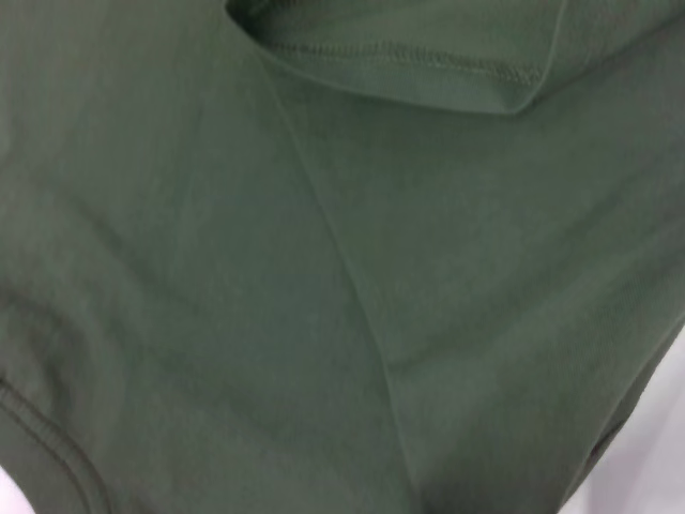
Input: From the camera, how far is pixel x=237, y=35?
Output: 23.6 centimeters
Input: Where along the depth axis is pixel x=451, y=29, counting from the camera?
Output: 21.1 centimeters
Input: Report the depth value at pixel x=567, y=154.
Output: 21.0 centimeters
